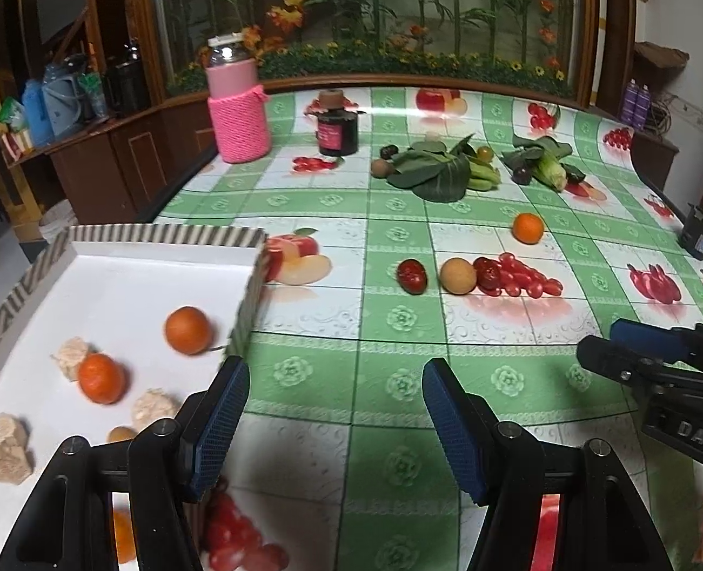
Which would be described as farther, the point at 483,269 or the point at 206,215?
the point at 206,215

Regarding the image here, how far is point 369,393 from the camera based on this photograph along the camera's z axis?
18.7 centimetres

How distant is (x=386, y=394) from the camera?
0.186 metres

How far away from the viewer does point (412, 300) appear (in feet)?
0.786

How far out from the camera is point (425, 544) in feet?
0.395

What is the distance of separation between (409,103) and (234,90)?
0.295 m

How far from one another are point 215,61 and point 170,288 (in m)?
0.309

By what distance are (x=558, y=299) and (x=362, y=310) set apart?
6.38 inches

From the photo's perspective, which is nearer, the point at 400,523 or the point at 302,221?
the point at 400,523

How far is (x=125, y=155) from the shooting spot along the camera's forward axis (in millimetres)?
1059

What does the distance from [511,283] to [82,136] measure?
1520 millimetres

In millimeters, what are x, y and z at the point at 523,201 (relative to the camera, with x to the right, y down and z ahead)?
(202, -97, 346)

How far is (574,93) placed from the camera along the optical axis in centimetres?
102.5

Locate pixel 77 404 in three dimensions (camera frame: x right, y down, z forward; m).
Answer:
(-0.181, 0.080, 0.156)

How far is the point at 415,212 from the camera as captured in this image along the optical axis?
32.4 cm

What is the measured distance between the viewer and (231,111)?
0.373 meters

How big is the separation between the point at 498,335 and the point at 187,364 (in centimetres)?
20.8

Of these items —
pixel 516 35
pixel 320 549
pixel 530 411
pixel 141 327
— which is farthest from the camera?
pixel 516 35

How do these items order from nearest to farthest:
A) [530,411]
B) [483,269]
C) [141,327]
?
1. [530,411]
2. [141,327]
3. [483,269]

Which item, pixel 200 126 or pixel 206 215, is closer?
pixel 206 215

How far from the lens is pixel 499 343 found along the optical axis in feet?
0.685

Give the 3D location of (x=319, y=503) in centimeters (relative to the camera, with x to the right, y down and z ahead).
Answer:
(-1.4, 10.7, 13.8)

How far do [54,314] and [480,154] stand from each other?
1.747 feet
